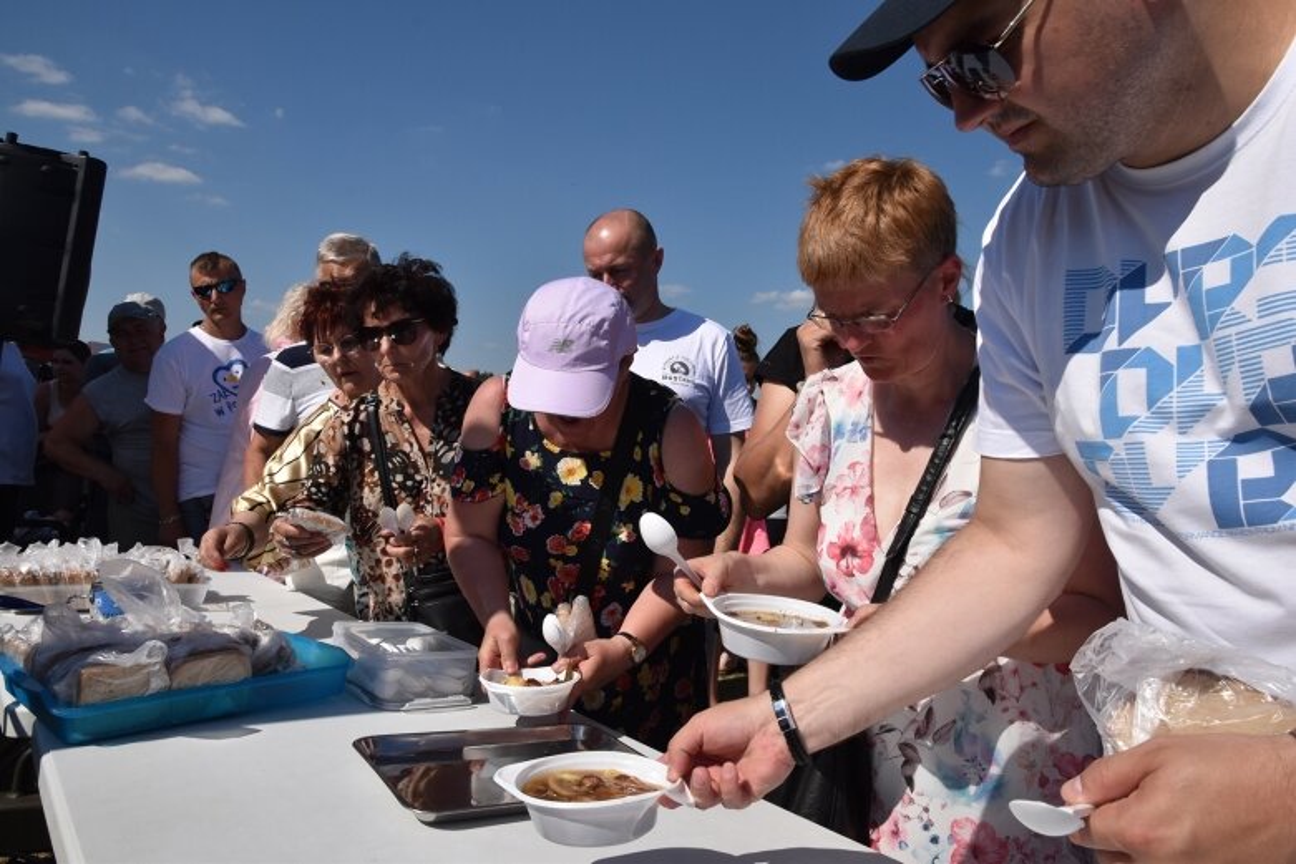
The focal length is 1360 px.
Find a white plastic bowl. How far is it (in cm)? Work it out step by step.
Position in the image: (593, 811)
Endpoints: (495, 780), (691, 801)
Span in the image = √((691 - 495)² + (801 - 780)²) = 197 px
True span ≈ 18.8 cm
Depth = focal length · true span / span in the image = 1360 · 18.8 / 197 = 129.8 cm
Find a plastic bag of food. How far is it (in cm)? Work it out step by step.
Position in the image: (110, 674)
Endpoints: (45, 684), (165, 665)
Span in the image = √((165 - 45)² + (684 - 665)²) = 121 px
True span ≈ 15.0 cm
Depth = focal length · true span / span in the image = 1360 · 15.0 / 121 = 168.6 cm
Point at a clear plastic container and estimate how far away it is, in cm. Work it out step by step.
Position in the image: (405, 662)
Endpoints: (334, 640), (475, 677)
Span in the image = √((475 - 334)² + (677 - 640)²) = 146 px
True span ≈ 20.3 cm
Depth = focal length · true span / span in the image = 1360 · 20.3 / 146 = 189.1 cm
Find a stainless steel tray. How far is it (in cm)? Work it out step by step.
Position in the image: (468, 763)
Endpoints: (382, 776), (628, 747)
Span in the image = √((628 - 382)² + (776 - 747)²) = 248 px
True span ≈ 29.7 cm
Depth = focal length · true span / span in the image = 1360 · 29.7 / 248 = 162.9 cm
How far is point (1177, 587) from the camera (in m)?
1.233
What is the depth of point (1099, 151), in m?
1.221
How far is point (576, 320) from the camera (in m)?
2.042
